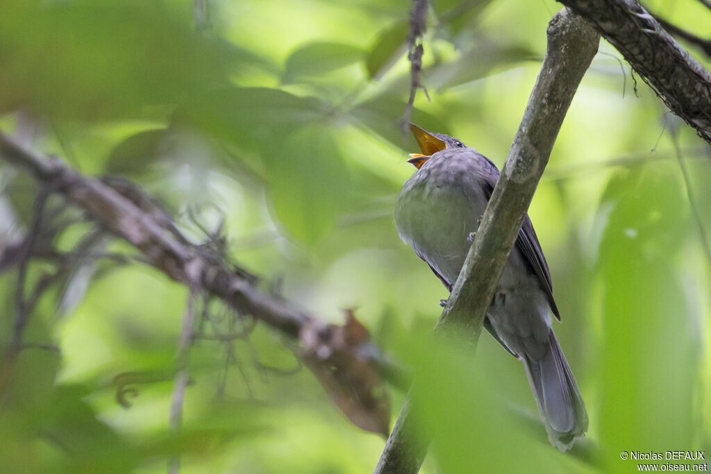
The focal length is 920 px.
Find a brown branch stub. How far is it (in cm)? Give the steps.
Position in the image: (347, 371)
Edges: (316, 320), (385, 435)
Span in the image = √((385 − 316)² + (435 − 320)²) = 134 px
Real span ≈ 8.3 cm
Distance = focal length × real span / span in the image = 920 × 8.3 / 134 = 57.0 cm
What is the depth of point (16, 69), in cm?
33.7
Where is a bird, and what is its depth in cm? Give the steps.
Position in the image: (520, 285)
Edges: (412, 125), (582, 436)
Span in the image = √((582 − 412)² + (436 − 125)²) = 354 px
Real span ≈ 24.2 cm
Distance = focal length × real span / span in the image = 920 × 24.2 / 354 = 62.9 cm
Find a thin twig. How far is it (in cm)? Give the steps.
Position in the image: (23, 270)
Edges: (11, 355), (42, 186)
Span in the image = √((42 − 11)² + (355 − 186)²) = 172 px
Real span ≈ 9.9 cm
Distance = focal length × real span / span in the image = 920 × 9.9 / 172 = 53.0 cm
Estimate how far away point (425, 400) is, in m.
0.282
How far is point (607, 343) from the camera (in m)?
0.299
